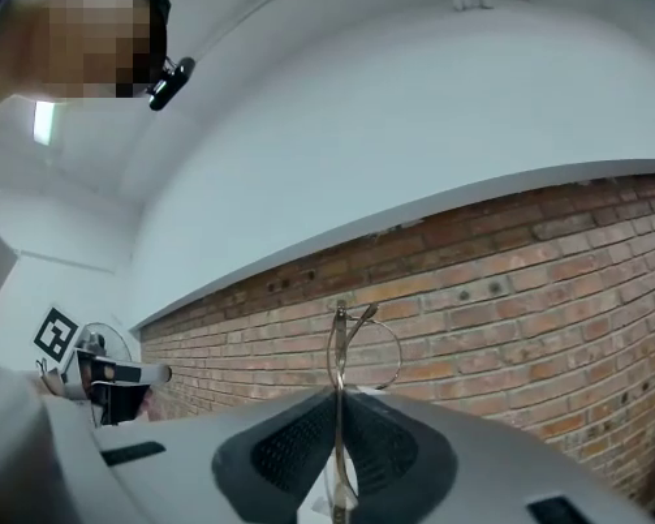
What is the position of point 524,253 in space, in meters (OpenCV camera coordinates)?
(0.506, -0.038, 0.375)

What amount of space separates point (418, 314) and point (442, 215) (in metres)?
0.29

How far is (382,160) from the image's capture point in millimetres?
500

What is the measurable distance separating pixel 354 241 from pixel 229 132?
1.11 m

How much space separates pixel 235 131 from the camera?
104.2cm

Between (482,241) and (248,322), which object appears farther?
(248,322)

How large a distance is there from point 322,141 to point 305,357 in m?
0.73

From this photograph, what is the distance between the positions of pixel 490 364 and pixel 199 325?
129.5 cm

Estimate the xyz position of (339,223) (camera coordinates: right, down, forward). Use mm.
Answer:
(30, -100, 510)

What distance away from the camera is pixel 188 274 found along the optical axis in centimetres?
86.9

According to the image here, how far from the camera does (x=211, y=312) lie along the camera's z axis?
0.94 metres

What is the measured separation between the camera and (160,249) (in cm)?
117.1

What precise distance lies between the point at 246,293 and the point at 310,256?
354mm

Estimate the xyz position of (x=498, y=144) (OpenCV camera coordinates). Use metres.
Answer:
(0.409, -0.307, 0.356)

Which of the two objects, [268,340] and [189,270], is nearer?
[268,340]

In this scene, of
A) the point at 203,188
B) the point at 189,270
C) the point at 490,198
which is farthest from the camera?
the point at 203,188

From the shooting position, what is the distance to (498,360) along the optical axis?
1.123 ft

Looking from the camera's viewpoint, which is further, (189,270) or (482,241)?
(189,270)

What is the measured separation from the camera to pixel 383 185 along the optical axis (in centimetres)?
47.7

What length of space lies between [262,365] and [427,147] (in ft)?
2.96

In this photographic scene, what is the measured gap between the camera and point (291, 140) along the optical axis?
72.8 centimetres

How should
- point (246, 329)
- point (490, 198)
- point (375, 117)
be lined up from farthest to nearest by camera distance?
point (246, 329) > point (375, 117) > point (490, 198)

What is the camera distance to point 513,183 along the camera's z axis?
1.156ft
